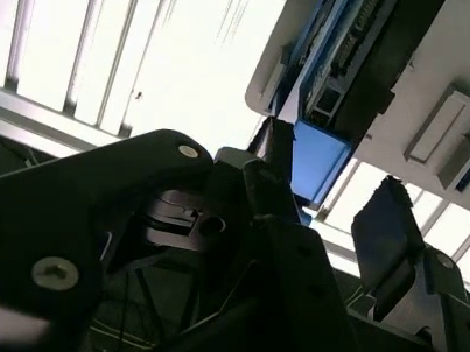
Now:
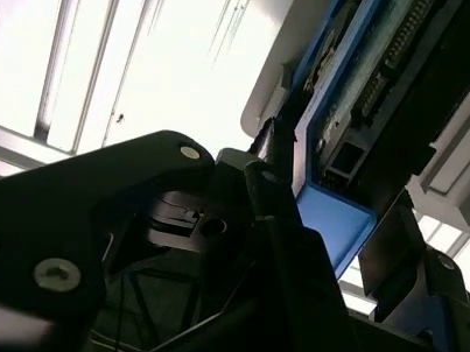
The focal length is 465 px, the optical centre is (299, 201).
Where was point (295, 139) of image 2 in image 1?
[290, 95]
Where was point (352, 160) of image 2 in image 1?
[332, 101]
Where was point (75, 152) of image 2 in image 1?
[98, 126]
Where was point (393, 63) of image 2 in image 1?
[360, 26]
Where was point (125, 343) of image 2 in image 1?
[129, 333]
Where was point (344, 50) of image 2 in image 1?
[328, 25]
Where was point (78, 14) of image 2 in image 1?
[105, 3]
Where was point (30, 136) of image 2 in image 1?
[60, 111]
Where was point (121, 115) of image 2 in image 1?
[140, 93]
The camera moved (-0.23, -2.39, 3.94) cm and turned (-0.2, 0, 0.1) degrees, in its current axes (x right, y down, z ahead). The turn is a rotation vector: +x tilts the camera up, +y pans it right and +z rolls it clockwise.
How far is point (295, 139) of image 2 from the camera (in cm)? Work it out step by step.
In image 1: (290, 95)
Lens distortion: small
Corrected for the turn = (290, 95) rotated by (0.2, 0, -0.1) degrees = (290, 93)
Disparity in y = 93 - 139 = -46 px
Pixels from centre = 93 - 201 = -108 px
Depth = (focal length · move down - pixels from centre · move ahead) / disparity = (465 · (-2.39) - (-108) · 3.94) / (-46) = (-1111.35 - (-425.52)) / (-46) = -685.83 / (-46) = 14.9 cm
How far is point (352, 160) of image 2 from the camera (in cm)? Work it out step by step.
In image 1: (332, 101)
Lens distortion: small
Corrected for the turn = (332, 101) rotated by (0.2, 0, -0.1) degrees = (332, 99)
Disparity in y = 99 - 160 = -61 px
Pixels from centre = 99 - 201 = -102 px
Depth = (focal length · move down - pixels from centre · move ahead) / disparity = (465 · (-2.39) - (-102) · 3.94) / (-61) = (-1111.35 - (-401.88)) / (-61) = -709.47 / (-61) = 11.6 cm
